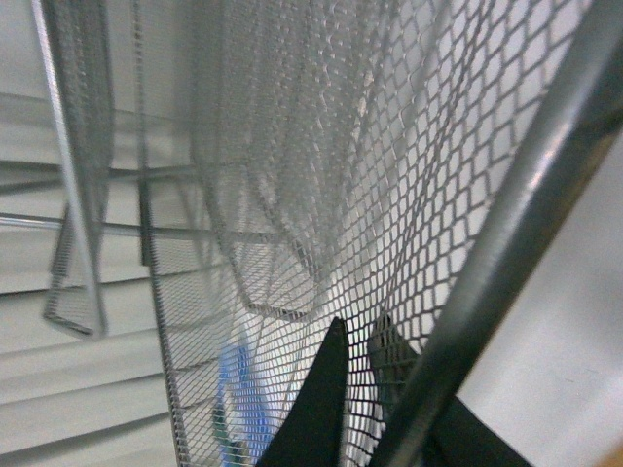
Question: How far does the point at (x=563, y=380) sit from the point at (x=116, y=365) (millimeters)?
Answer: The distance is about 661 millimetres.

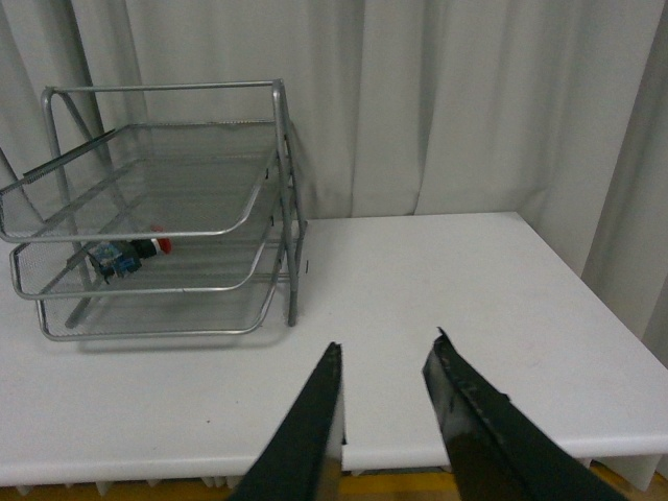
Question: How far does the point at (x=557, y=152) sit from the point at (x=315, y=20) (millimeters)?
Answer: The distance is about 446 millimetres.

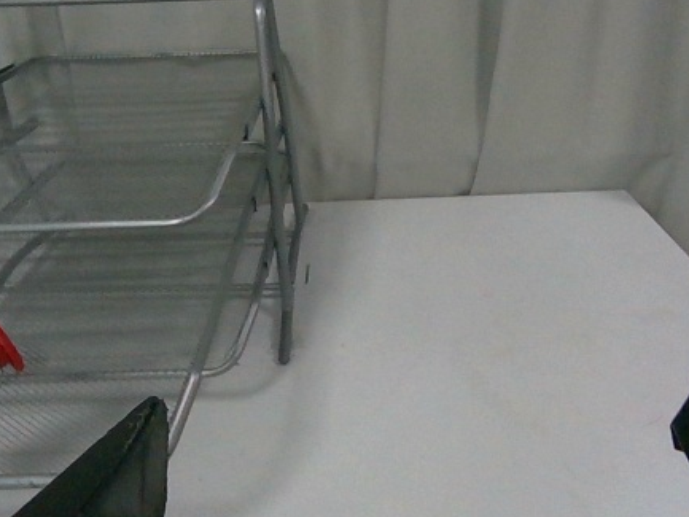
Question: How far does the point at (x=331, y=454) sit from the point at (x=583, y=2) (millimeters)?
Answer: The distance is about 513 millimetres.

